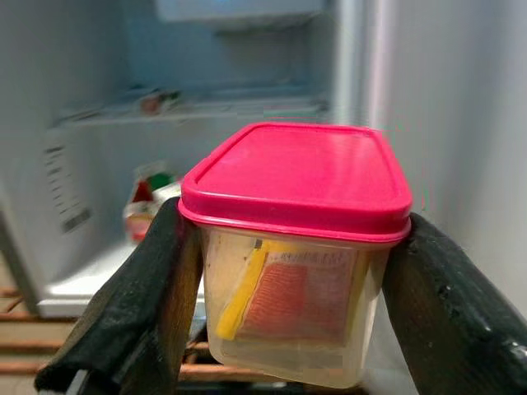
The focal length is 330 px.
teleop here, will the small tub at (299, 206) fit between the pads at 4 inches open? Yes.
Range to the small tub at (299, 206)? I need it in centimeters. Approx. 7.5 centimeters.
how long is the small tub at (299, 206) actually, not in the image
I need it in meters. Approx. 0.098 meters.
